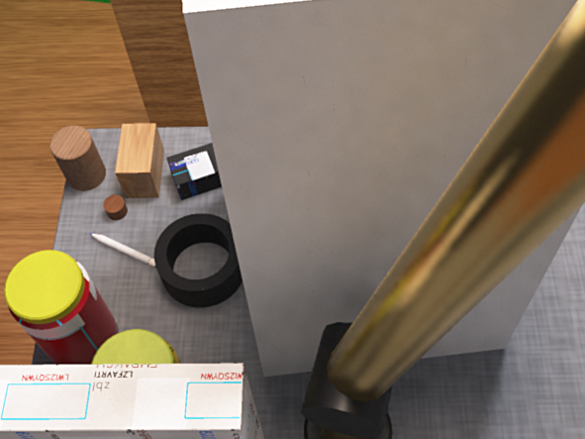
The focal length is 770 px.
Operator: Need depth of the block near x=140, y=161 from the camera. No need to be exact.
Robot: Close to 99cm.
Operator: What's the extra depth of the spot at x=1, y=171 beyond the cylinder near x=78, y=158? No need to be exact.
Robot: The spot at x=1, y=171 is farther by 88cm.
Operator: Check whether the distance from the camera to the pen near x=125, y=250 exceeds 200cm. Return a boolean.
Robot: False
Operator: In this picture, how far from the camera is the spot at x=343, y=294? No need to be exact.
Robot: Approximately 73cm.
Operator: The spot at x=446, y=310 — depth? No need to be exact.
Robot: Roughly 46cm from the viewpoint.
Operator: Who's farther from the camera here, the spot at x=518, y=163 or the spot at x=163, y=329?
Robot: The more distant is the spot at x=163, y=329.
Operator: Estimate depth: the spot at x=331, y=225. No need to be exact.
Robot: 61cm.
